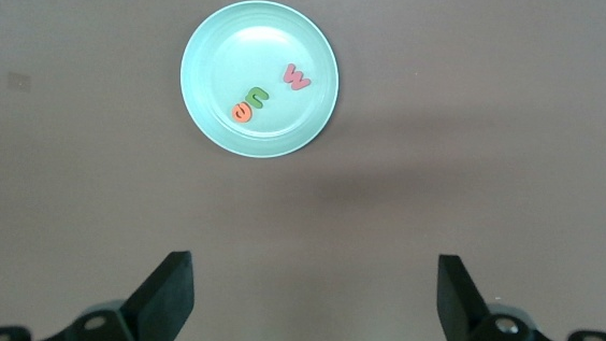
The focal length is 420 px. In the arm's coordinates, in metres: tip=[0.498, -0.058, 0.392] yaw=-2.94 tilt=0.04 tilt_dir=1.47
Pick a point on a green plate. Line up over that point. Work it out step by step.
Green plate: pixel (220, 45)
Spot straight below the gripper: (338, 111)
Error right in the picture ~ -0.150 m
Error up in the picture ~ 0.089 m
Picture right, in the arm's axes = (cos(yaw), sin(yaw)) = (cos(-2.94), sin(-2.94)) = (-0.980, -0.200)
Picture up, in the arm's axes = (-sin(yaw), cos(yaw)) = (0.200, -0.980)
Move = error right * picture right + error up * picture up = -0.150 * (-0.980, -0.200) + 0.089 * (0.200, -0.980) = (0.165, -0.057) m
Target = tip + move = (0.498, -0.058) + (0.165, -0.057) = (0.663, -0.115) m
Length of the move = sqrt(0.165**2 + (-0.057)**2) = 0.175 m
Lined up already (within 0.02 m)? 0.175 >= 0.02, so no
